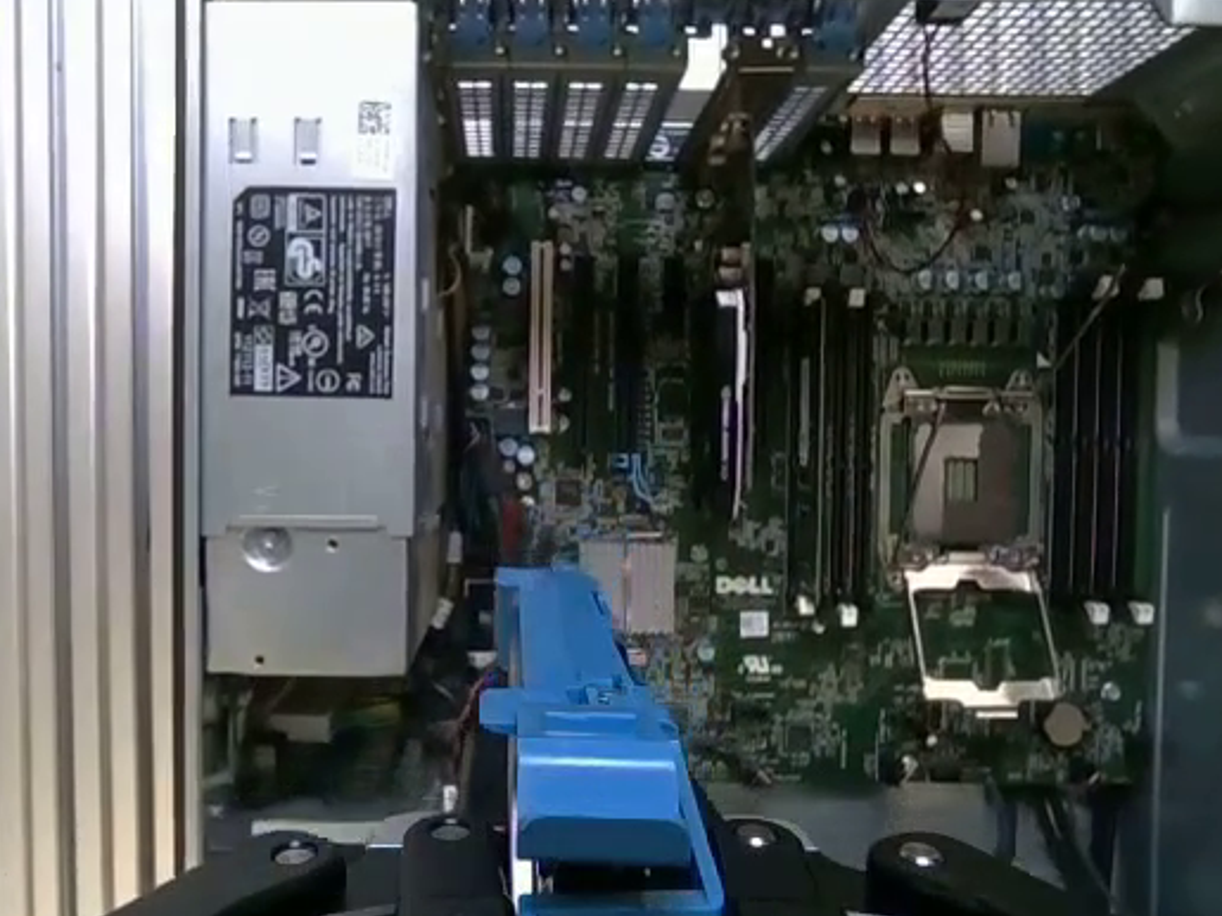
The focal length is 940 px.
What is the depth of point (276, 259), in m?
0.292
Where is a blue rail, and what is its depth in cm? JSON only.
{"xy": [606, 798], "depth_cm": 11.1}
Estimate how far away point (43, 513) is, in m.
0.469
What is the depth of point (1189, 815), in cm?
42.5
